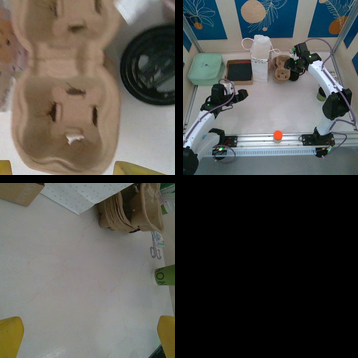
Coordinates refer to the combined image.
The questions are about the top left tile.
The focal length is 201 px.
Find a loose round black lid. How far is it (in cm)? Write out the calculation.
Pixel: (167, 62)
Opposite edges: (166, 24), (166, 105)
Size in pixels = 105 - 24 = 81 px
Real size ≈ 8.8 cm
Depth = focal length × real size / size in pixels = 201 × 8.8 / 81 = 21.8 cm
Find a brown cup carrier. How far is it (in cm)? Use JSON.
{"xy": [66, 114], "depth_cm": 22.1}
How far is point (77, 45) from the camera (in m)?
0.181
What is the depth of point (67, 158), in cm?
18.6
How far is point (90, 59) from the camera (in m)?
0.174
